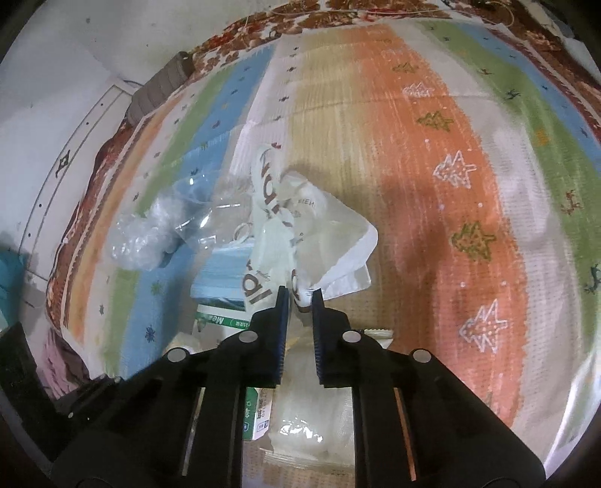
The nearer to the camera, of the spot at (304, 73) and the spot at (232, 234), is the spot at (232, 234).
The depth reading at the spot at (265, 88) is 350mm.
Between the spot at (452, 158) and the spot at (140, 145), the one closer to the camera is the spot at (452, 158).
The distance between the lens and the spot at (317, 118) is 256mm.
